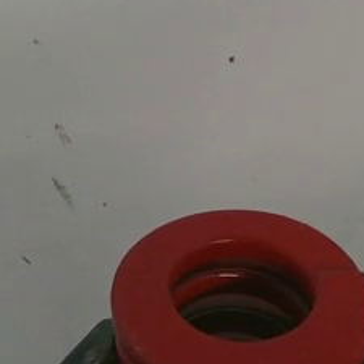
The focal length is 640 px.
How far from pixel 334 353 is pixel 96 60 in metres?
0.191

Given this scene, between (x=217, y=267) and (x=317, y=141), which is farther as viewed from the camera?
(x=317, y=141)

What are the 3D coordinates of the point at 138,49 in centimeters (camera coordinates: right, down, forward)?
(-1.7, -5.3, 25.3)

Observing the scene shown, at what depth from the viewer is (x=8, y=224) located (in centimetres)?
20.3

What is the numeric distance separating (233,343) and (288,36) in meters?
0.211

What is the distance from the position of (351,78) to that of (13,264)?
151mm

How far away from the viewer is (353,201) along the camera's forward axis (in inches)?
8.68

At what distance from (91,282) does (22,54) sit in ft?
0.327

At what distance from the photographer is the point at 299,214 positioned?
0.215m

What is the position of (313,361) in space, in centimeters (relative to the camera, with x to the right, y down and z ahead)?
(1.5, 2.1, 7.5)

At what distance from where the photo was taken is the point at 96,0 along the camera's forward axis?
267 millimetres

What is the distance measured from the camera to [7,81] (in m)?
0.236

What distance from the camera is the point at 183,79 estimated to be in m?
0.246

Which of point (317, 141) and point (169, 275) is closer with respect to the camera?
point (169, 275)

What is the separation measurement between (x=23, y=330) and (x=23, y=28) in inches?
4.92

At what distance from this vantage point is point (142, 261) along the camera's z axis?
8.8 centimetres

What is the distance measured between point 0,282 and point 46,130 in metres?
0.058

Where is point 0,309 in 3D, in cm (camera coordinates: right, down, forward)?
(-5.1, 3.6, 18.7)

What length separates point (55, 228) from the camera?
0.203 meters

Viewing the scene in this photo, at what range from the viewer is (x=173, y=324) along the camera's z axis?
7.9cm
